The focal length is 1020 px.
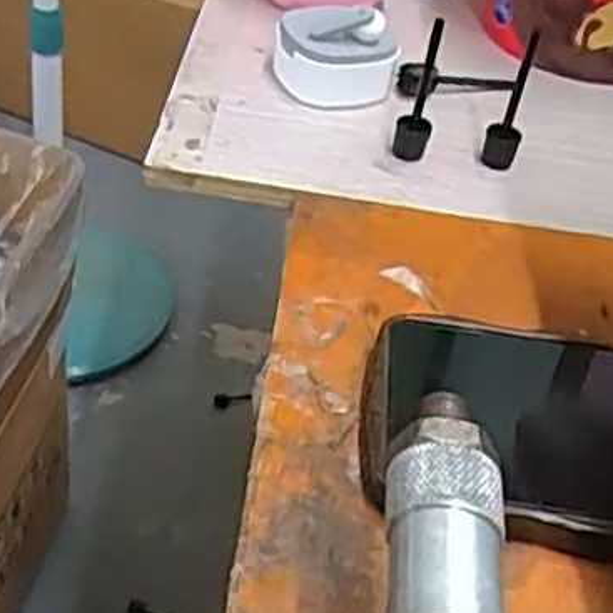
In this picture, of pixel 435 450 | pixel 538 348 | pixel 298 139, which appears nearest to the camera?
pixel 435 450

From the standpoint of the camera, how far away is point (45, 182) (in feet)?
2.899

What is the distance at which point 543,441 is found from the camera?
41.6 centimetres

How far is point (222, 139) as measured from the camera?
0.444m

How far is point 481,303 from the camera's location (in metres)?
0.378

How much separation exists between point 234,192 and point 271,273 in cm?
109.6

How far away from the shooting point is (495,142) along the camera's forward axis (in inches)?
17.56

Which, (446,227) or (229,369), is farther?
(229,369)

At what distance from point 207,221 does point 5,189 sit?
60.4 cm

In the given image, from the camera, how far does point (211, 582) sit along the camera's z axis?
3.611 feet

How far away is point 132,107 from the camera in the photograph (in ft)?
5.275

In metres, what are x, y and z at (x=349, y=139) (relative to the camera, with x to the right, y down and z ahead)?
(0.019, -0.074, 0.451)

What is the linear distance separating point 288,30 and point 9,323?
34.7cm

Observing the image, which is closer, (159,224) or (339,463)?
(339,463)

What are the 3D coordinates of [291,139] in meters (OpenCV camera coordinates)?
(-0.006, -0.073, 0.443)

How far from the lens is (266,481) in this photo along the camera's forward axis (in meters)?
0.300

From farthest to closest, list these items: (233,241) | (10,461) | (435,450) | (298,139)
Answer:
(233,241), (10,461), (298,139), (435,450)

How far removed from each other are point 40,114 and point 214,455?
0.468 meters

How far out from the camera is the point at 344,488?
302mm

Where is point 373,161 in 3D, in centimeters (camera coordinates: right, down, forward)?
(2.9, -6.2, 43.9)

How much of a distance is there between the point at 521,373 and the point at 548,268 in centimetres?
4.2

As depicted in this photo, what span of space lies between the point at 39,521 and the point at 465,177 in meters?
0.736

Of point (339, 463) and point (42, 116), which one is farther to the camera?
point (42, 116)
